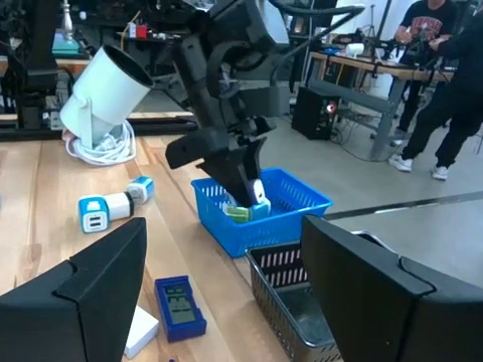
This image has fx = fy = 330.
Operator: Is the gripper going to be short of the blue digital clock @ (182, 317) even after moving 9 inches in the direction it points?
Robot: No
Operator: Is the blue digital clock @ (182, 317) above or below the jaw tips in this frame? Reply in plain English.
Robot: In the frame, the blue digital clock @ (182, 317) is below the jaw tips.
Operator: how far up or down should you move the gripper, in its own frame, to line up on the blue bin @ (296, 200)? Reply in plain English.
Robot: The gripper's vertical error to the blue bin @ (296, 200), expressed in its own frame, is 5.2 inches down.
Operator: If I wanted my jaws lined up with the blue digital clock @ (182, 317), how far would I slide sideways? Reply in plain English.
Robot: 1.0 inches to the left, approximately.
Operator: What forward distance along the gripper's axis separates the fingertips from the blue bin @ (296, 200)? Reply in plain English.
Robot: 12.9 inches more.
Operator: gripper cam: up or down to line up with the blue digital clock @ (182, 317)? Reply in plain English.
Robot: Head down to aim at the blue digital clock @ (182, 317).
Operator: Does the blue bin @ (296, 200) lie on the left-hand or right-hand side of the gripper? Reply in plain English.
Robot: Right for the blue bin @ (296, 200).
